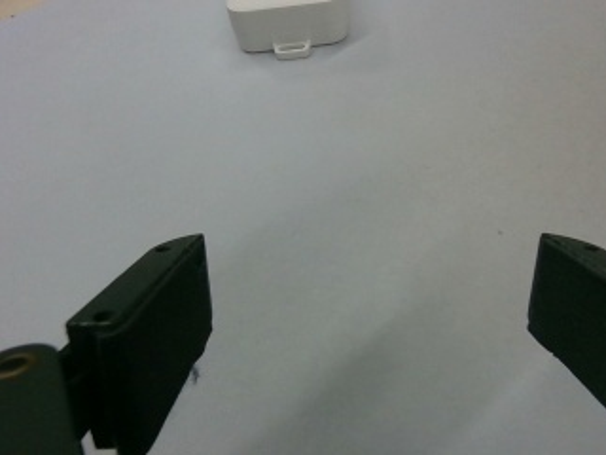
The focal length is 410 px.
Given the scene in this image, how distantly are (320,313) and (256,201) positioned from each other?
66 millimetres

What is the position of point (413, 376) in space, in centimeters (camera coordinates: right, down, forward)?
(4.1, 5.4, 14.7)

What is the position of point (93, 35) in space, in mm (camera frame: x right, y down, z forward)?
(-149, -138, 307)

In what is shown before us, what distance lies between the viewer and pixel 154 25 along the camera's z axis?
303 millimetres

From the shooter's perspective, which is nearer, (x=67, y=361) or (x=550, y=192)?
(x=67, y=361)

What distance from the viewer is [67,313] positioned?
7.29 inches

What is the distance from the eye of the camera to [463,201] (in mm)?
183

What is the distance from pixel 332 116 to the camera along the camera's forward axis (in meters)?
0.225

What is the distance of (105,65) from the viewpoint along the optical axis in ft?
0.932

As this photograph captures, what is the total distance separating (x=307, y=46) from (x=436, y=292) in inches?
6.78

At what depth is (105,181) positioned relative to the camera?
0.225 metres

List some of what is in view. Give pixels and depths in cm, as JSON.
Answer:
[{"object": "strip", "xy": [286, 23], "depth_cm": 24.4}]

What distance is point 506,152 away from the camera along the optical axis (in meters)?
0.193

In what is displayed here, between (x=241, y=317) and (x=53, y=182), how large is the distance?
13.7cm

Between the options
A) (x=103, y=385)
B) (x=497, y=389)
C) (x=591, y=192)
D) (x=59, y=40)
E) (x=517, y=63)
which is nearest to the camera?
(x=103, y=385)

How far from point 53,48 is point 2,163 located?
0.109 m

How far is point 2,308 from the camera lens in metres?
0.192

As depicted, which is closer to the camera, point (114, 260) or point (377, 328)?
point (377, 328)
